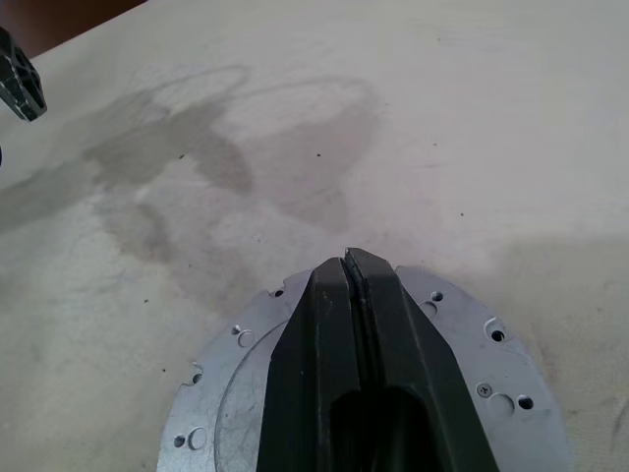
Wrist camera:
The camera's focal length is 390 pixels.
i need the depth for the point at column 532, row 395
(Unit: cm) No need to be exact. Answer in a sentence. The z-distance from the camera to the point at column 532, row 395 is 9 cm.
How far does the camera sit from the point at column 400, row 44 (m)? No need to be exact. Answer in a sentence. The depth of the point at column 400, row 44 is 0.27 m.
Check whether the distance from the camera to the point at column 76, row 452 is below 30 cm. Yep.
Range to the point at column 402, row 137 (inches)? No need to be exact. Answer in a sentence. Seen from the camera, the point at column 402, row 137 lies at a depth of 8 in.
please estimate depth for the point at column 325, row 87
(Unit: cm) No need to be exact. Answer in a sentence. Seen from the camera, the point at column 325, row 87 lies at a depth of 26 cm.
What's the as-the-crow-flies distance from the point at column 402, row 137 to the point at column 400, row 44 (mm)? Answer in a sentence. In the real scene, the point at column 402, row 137 and the point at column 400, row 44 are separated by 99 mm, point to point.
